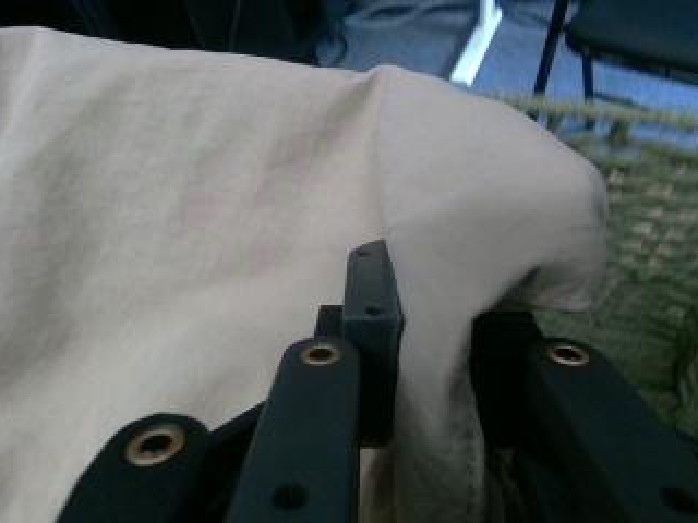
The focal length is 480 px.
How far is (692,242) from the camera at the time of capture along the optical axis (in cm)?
17.3

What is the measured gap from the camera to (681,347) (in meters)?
0.197

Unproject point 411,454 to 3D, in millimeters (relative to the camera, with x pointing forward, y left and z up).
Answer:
(74, -10, -30)

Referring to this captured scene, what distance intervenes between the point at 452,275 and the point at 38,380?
0.356 ft

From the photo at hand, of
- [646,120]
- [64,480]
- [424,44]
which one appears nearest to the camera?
[64,480]

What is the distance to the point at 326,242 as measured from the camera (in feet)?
0.434

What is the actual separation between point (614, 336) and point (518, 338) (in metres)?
0.174

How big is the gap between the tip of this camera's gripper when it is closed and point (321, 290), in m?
0.024

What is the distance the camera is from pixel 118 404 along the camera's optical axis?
11.2cm

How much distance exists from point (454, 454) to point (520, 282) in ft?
0.094

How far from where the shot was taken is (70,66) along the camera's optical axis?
0.479ft

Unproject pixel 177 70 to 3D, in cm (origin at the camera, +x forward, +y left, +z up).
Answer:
(14.4, 5.1, 5.7)

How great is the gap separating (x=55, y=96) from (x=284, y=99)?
2.58 inches

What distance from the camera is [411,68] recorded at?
1.572m

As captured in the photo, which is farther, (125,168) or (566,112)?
(566,112)

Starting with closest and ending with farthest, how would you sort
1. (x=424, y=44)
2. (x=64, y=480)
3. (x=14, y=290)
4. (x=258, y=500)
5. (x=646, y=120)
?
(x=258, y=500) → (x=64, y=480) → (x=14, y=290) → (x=646, y=120) → (x=424, y=44)

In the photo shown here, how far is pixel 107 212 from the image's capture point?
0.448 ft

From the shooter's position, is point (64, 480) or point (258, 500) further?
point (64, 480)

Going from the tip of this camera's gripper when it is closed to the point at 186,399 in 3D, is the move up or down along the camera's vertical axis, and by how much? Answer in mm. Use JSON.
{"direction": "down", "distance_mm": 24}

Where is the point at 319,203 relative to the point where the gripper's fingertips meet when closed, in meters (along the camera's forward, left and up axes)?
(0.024, 0.022, 0.023)

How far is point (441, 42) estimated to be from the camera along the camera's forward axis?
164.6 cm

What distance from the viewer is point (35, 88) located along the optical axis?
14.3 centimetres

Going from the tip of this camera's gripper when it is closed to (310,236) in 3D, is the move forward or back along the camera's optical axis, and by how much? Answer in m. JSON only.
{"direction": "forward", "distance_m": 0.022}

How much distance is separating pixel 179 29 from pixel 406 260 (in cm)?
155.8

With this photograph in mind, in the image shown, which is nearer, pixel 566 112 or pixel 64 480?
pixel 64 480

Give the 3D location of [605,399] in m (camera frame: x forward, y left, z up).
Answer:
(0.059, -0.033, -0.018)

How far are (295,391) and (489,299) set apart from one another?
0.033 metres
